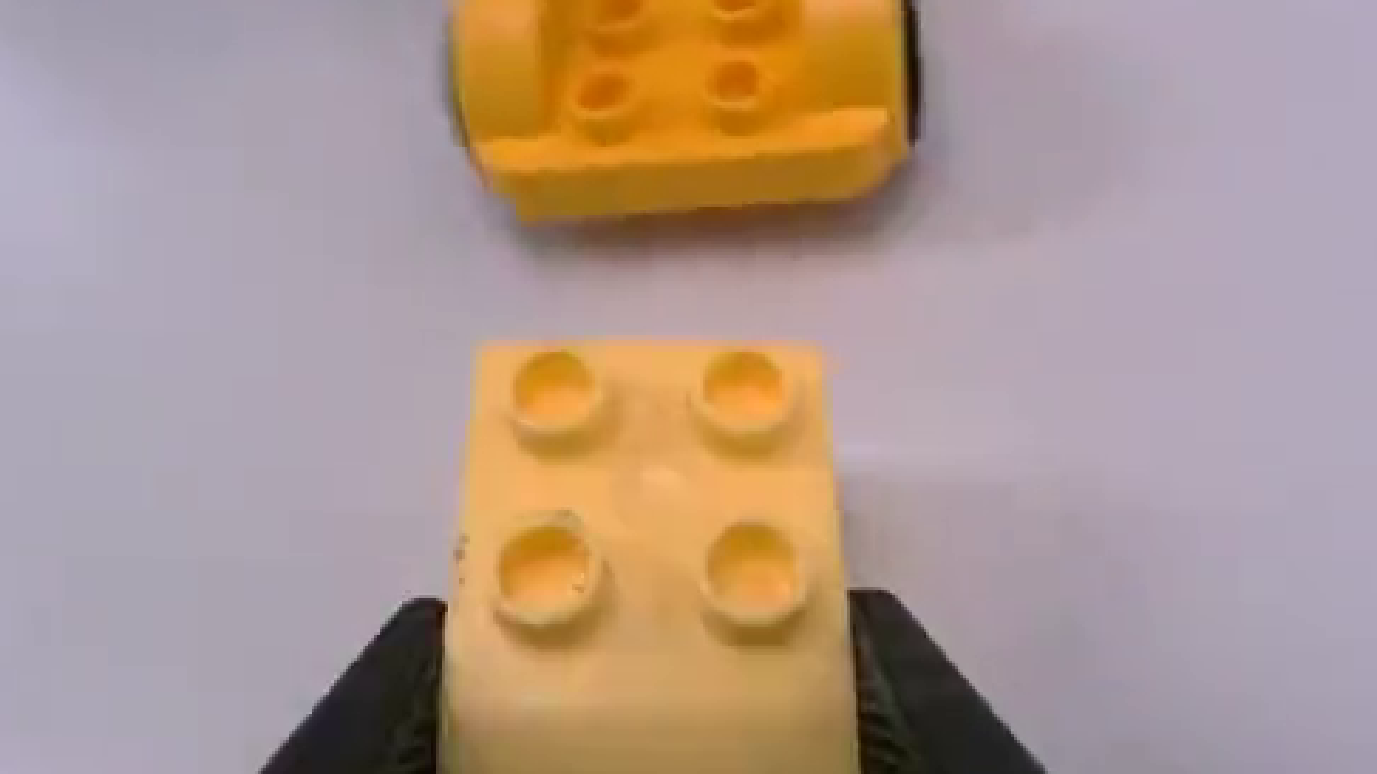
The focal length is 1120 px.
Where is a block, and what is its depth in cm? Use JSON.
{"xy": [647, 755], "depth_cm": 8.2}
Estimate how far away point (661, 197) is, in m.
0.14
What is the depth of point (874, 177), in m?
0.14
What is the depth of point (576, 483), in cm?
9.5
